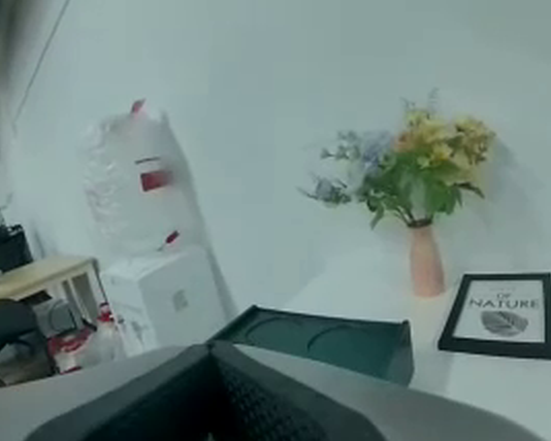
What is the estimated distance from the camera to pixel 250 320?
0.48 metres

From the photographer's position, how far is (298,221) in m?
0.80

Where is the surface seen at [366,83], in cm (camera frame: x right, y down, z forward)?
(18.7, -26.7, 58.9)

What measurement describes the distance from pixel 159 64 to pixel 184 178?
0.40m

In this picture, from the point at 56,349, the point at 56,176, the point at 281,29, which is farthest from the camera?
the point at 56,176

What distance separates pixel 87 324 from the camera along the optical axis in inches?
97.25

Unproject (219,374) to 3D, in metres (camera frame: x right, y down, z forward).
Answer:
(-0.016, 0.050, 0.096)

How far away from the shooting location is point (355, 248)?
729 mm

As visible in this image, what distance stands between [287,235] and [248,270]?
0.21m

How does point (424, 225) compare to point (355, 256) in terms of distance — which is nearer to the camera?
point (424, 225)

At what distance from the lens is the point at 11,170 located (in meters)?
2.92

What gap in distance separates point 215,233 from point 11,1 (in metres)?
2.84

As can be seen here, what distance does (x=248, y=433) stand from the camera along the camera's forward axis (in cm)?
8.2

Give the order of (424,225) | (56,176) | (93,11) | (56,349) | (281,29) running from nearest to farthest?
(424,225) → (281,29) → (93,11) → (56,349) → (56,176)

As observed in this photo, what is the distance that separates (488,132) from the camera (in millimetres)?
444

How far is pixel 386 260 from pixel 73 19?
169.2 cm

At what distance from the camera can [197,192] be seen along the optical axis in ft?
3.27

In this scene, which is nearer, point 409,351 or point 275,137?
point 409,351

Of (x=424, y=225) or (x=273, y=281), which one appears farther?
(x=273, y=281)

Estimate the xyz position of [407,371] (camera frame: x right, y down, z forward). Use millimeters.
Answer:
(165, 184, 366)

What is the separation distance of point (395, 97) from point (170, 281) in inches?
30.38

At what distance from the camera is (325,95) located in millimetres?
645

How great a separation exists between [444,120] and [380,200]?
20.1 centimetres
